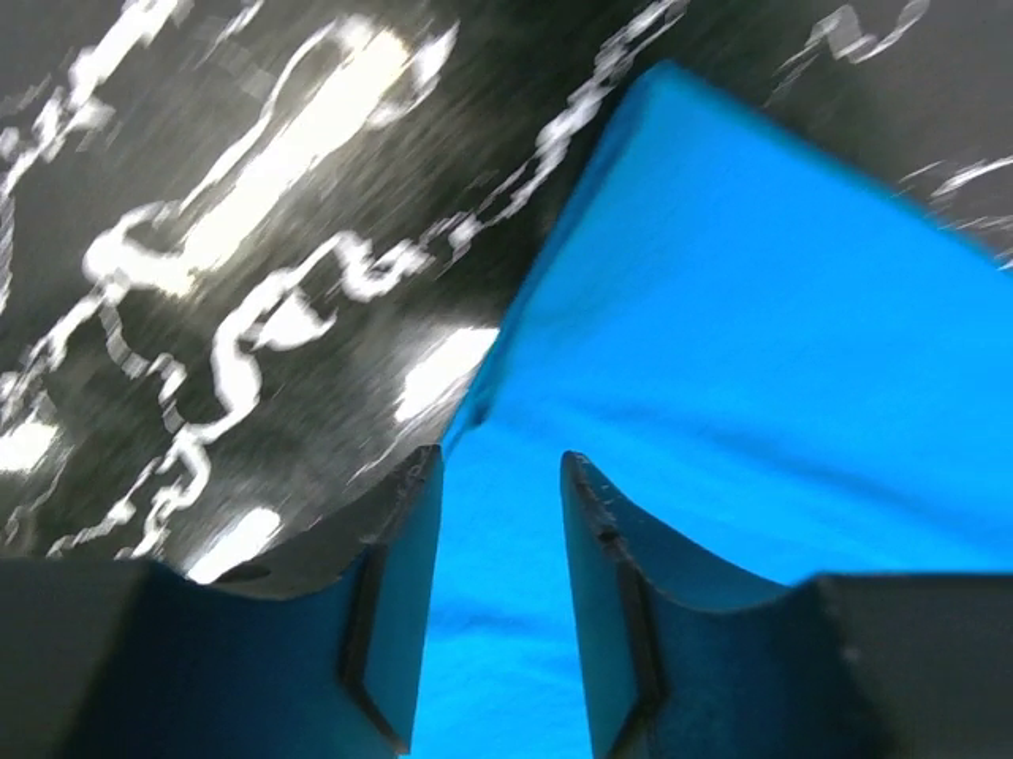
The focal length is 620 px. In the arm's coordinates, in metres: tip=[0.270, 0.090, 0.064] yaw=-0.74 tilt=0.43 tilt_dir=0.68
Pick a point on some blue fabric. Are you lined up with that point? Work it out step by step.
Blue fabric: pixel (776, 354)
Going straight down, the gripper lands at: (491, 374)
Gap right in the image ≈ 0.092 m
Gap up in the image ≈ 0.006 m
Image right, in the arm's axes = (cos(yaw), sin(yaw)) = (cos(-0.74), sin(-0.74)) = (0.738, -0.674)
Image up, in the arm's axes = (-sin(yaw), cos(yaw)) = (0.674, 0.738)
Move = gap right × image right + gap up × image up = 0.092 × (0.738, -0.674) + 0.006 × (0.674, 0.738) = (0.072, -0.058) m
New position = tip + move = (0.270, 0.090) + (0.072, -0.058) = (0.342, 0.032) m
Length of the move = √(0.072² + (-0.058)²) = 0.092 m
Lined up (within 0.02 m)? 0.092 ≥ 0.02, so no
